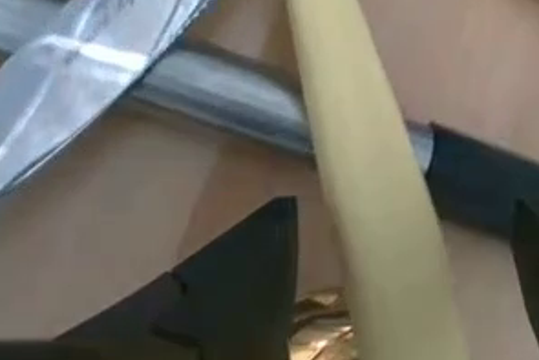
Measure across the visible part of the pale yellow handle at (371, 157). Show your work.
Actual size ≈ 1.8 cm
Endpoints: (319, 169), (413, 149)
Size in pixels = sqrt((413 - 319)^2 + (169 - 149)^2) = 96 px
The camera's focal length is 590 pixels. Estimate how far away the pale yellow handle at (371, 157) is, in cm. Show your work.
Distance = focal length * actual size / size in pixels = 590 * 1.8 / 96 = 11.1 cm
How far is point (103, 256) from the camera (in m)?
0.121
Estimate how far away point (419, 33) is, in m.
0.145
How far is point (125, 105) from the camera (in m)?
0.118
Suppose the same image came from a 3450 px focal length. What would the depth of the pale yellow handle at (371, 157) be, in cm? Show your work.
Distance = focal length * actual size / size in pixels = 3450 * 1.8 / 96 = 64.7 cm
